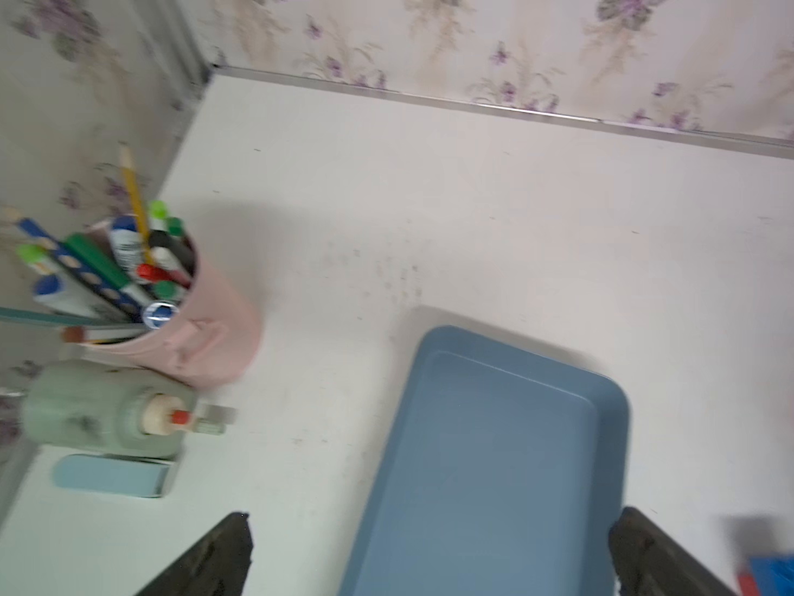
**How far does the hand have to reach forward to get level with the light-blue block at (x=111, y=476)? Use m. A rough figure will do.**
Roughly 0.13 m.

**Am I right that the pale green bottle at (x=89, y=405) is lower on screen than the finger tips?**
No.

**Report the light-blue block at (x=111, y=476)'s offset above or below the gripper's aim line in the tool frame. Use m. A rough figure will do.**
It's 0.13 m down in the gripper's frame.

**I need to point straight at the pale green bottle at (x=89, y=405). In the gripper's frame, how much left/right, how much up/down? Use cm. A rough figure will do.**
It's 22 cm left and 6 cm down.

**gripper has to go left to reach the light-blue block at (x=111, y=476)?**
Yes.

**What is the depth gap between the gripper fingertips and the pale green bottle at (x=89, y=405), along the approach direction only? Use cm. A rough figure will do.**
About 13 cm.

